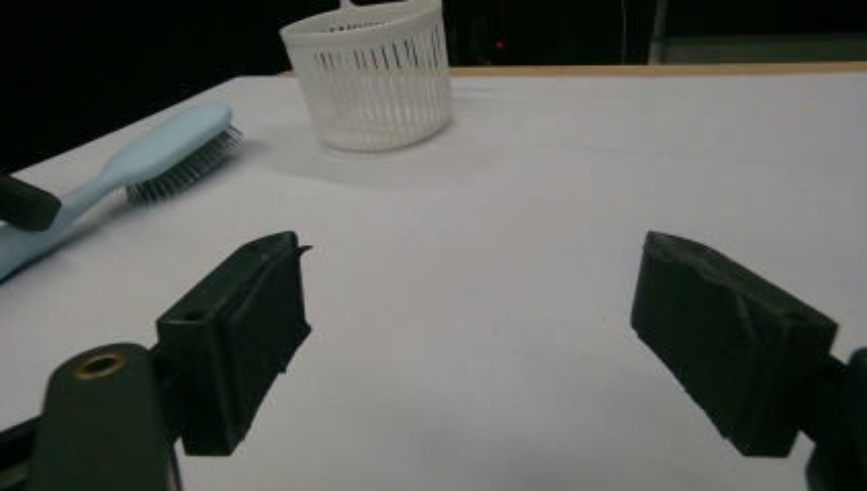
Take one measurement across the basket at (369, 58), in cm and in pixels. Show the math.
Real size ≈ 11.8 cm
Edge pixels: (298, 82), (447, 66)
Size in the image = √((447 − 298)² + (82 − 66)²) = 150 px
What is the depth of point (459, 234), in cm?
25.2
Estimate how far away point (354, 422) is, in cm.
16.6
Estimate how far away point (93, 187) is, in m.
0.329
